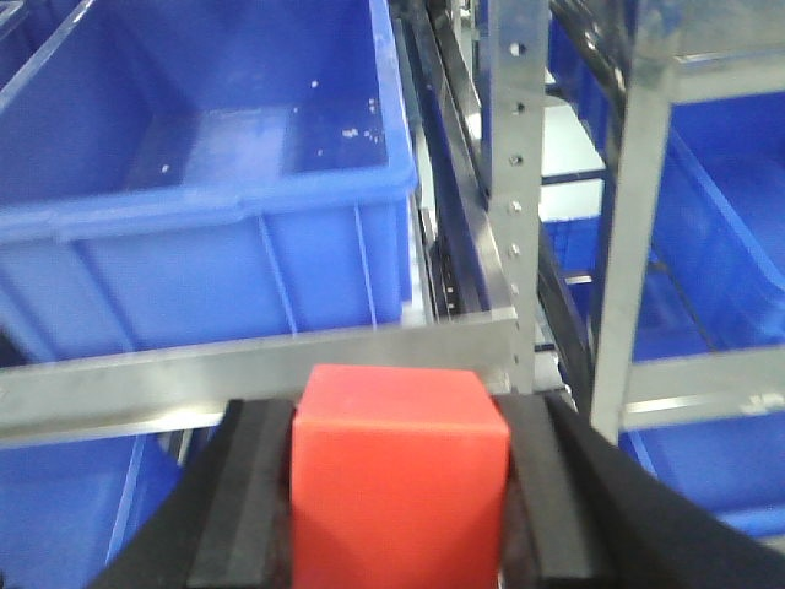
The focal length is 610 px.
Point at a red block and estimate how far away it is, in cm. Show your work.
Location: (398, 485)
Opposite edges: (288, 476), (509, 476)
Apparent size = 509 - 288 = 221 px
Real size ≈ 3.5 cm
Distance from the camera = focal length × real size / apparent size = 610 × 3.5 / 221 = 9.7 cm
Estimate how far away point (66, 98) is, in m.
0.610
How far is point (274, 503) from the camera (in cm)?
9.1
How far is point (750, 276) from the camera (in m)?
0.682
